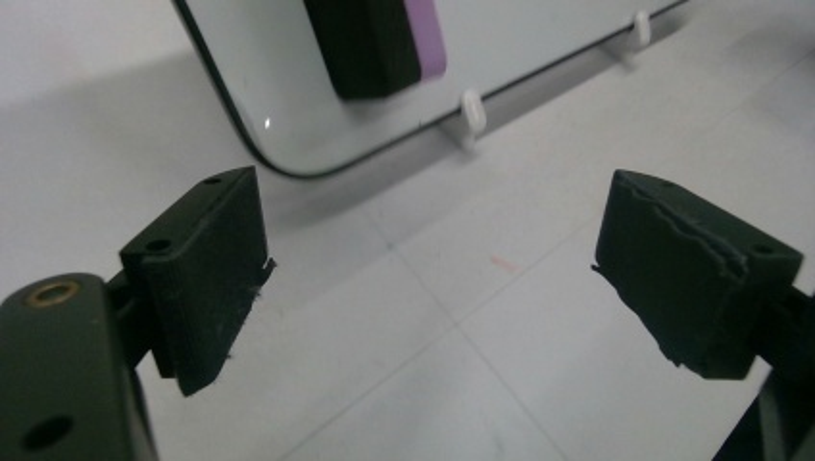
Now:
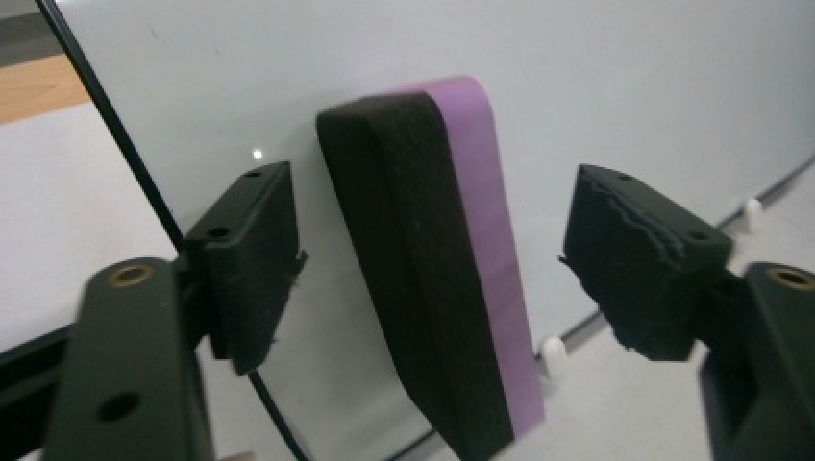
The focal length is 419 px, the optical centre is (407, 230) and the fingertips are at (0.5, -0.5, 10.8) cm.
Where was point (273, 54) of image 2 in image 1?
out of view
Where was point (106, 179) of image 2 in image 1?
out of view
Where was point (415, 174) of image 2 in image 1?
out of view
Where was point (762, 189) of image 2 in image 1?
[652, 10]
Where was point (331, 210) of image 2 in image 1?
out of view
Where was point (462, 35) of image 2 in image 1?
out of view
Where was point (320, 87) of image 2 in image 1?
out of view
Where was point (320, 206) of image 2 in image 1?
out of view
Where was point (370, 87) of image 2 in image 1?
out of view
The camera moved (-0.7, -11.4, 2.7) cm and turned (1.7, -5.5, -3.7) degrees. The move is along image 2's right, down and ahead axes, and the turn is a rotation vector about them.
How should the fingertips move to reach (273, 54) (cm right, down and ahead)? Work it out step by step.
Match in image 1: out of view, so can't triangulate
Depth ≈ 11.5 cm
Right of the camera = (x - centre x) · depth / focal length = (273 - 407) · 11.5 / 419 = -3.7 cm
Down from the camera = (y - centre y) · depth / focal length = (54 - 230) · 11.5 / 419 = -4.8 cm
From the fingertips = (right, down, depth) - fingertips = (-3.7, -4.8, 11.5) - (0.5, -0.5, 10.8) = (-4.2, -4.3, 0.7) cm
Between the fingers? no
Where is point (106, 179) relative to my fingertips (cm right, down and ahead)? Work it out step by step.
Match in image 1: out of view, so can't triangulate
Depth ≈ 25.8 cm
Right of the camera ≈ -18.8 cm
Down from the camera ≈ -3.2 cm
From the fingertips = (right, down, depth) - fingertips = (-18.8, -3.2, 25.8) - (0.5, -0.5, 10.8) = (-19.3, -2.7, 15.0) cm
Between the fingers? no
